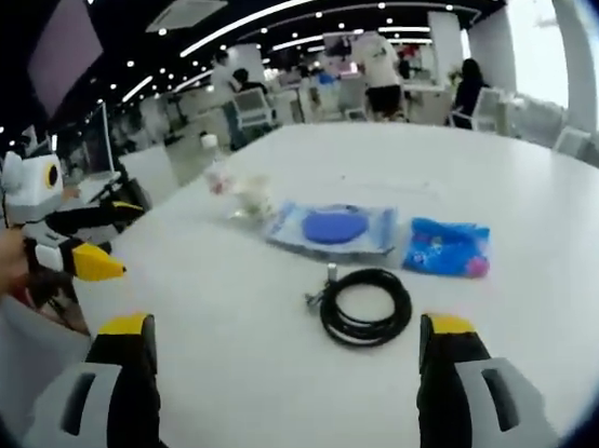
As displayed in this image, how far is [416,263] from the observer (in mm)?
272

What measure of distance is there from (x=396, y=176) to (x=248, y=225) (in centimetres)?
34.4

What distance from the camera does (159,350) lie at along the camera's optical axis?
227 millimetres

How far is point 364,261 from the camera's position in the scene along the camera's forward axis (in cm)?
30.6

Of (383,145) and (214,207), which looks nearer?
(214,207)

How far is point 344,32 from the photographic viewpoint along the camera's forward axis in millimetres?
2230

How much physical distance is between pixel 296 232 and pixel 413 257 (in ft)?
0.621

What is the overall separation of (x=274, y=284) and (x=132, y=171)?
2.042 meters

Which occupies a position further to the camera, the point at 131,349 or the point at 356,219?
the point at 356,219

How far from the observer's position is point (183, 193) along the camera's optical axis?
63.5cm

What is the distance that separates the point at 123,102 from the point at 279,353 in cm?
519.6

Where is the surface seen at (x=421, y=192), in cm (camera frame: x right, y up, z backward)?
(24.6, 6.1, -41.5)

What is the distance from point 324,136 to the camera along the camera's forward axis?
842 millimetres

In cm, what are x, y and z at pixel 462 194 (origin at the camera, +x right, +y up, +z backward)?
(33.5, 5.7, -38.2)

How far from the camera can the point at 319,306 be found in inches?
10.36

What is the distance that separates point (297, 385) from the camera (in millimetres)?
185

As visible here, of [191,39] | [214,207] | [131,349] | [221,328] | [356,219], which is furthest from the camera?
[191,39]

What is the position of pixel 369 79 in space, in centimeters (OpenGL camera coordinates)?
(80.1, 159.6, -210.0)

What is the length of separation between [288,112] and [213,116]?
1741 millimetres

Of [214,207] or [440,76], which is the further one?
[440,76]

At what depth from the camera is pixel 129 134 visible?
3323mm

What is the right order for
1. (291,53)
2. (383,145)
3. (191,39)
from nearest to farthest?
(383,145) → (291,53) → (191,39)

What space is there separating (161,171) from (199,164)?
1.750 m
